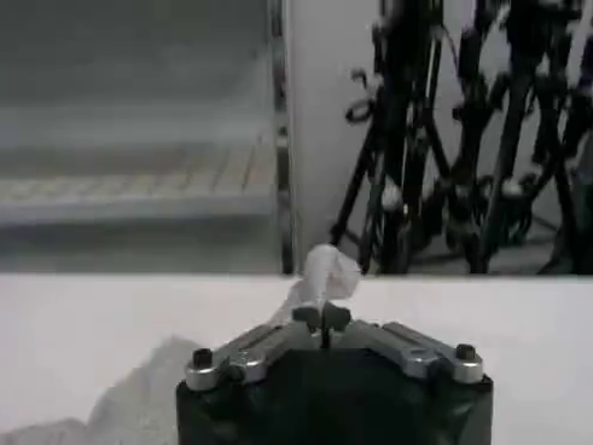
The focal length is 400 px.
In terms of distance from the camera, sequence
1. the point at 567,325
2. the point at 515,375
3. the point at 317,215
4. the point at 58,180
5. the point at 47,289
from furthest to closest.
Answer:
the point at 317,215 > the point at 58,180 > the point at 47,289 > the point at 567,325 > the point at 515,375

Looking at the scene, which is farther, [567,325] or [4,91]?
[4,91]

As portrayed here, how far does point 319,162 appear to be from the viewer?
1170 mm

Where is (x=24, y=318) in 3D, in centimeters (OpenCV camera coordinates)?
(-20.7, 7.3, 30.9)

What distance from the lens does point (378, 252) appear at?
873 millimetres

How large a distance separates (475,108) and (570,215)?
0.421 metres

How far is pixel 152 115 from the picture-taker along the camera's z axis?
1.023 meters

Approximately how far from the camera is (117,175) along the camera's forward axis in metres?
0.851

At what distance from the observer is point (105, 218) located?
722mm

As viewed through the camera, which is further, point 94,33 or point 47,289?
point 94,33

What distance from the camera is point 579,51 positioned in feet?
3.295

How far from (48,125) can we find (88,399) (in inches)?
39.34

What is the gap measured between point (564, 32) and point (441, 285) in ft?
2.788

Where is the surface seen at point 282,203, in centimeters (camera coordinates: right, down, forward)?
(-2.1, -2.8, 61.0)

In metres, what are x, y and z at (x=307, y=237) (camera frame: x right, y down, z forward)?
(0.035, 0.047, 1.234)

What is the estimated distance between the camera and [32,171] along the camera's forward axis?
90.6cm

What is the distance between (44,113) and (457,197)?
3.322 ft

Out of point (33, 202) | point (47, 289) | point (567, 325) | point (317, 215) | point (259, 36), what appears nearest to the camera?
point (567, 325)

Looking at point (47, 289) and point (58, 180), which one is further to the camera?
point (58, 180)

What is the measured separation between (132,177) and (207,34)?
0.388 m

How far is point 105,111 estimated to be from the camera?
3.338 ft

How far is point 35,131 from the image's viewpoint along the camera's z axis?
1034 mm

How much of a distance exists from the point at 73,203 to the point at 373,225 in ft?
1.837
